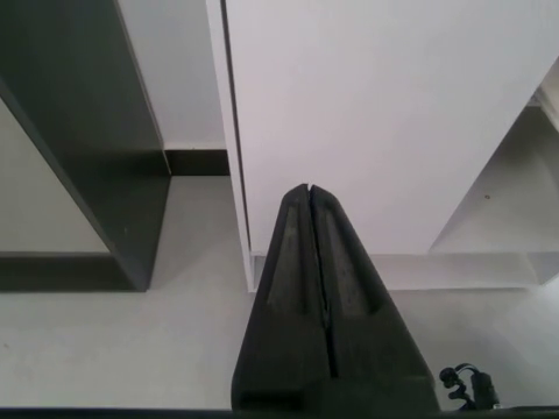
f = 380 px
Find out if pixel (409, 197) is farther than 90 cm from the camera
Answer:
No.
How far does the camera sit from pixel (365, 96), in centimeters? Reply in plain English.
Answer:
Along the camera's viewing axis, pixel (365, 96) is 29.2 cm out.
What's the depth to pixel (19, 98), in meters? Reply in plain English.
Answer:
Measured from the camera, pixel (19, 98) is 0.303 m away.
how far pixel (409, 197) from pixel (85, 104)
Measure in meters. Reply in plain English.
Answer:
A straight line from pixel (409, 197) to pixel (85, 104) would be 0.361 m long.
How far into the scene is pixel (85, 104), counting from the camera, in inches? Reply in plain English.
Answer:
The camera is separated from pixel (85, 104) by 16.2 in.
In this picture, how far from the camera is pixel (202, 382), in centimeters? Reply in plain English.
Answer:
The depth of pixel (202, 382) is 53.5 cm.
